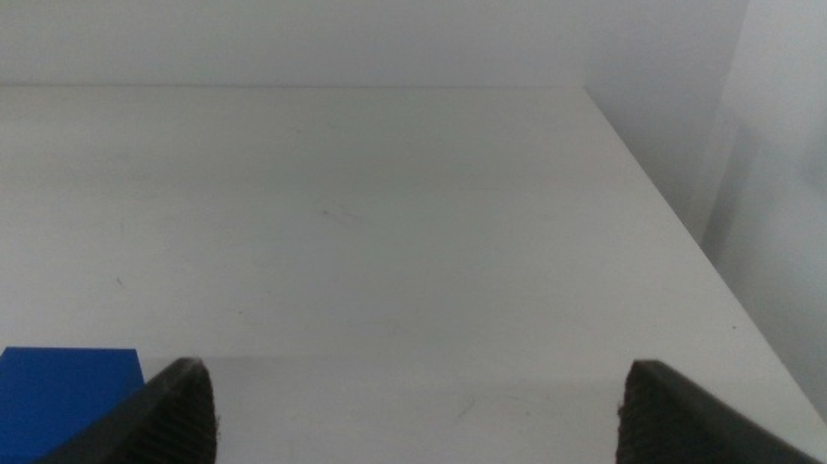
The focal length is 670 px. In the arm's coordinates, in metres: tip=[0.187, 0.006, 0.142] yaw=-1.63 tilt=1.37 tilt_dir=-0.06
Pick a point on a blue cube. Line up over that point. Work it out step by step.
Blue cube: at (35, 405)
Going straight down, the gripper lands: below the image
Offset right in the image ≈ -0.127 m
Offset up in the image ≈ 0.086 m
Image right, in the arm's axes = (cos(yaw), sin(yaw)) = (cos(-1.63), sin(-1.63)) = (-0.059, -0.998)
Image up, in the arm's axes = (-sin(yaw), cos(yaw)) = (0.998, -0.059)
Move = offset right * image right + offset up * image up = -0.127 * (-0.059, -0.998) + 0.086 * (0.998, -0.059) = (0.093, 0.122) m
Target = tip + move = (0.187, 0.006) + (0.093, 0.122) = (0.280, 0.128) m
Distance to move = sqrt(0.093^2 + 0.122^2) = 0.153 m
Lined up before moving (within 0.02 m)? 0.153 >= 0.02, so no
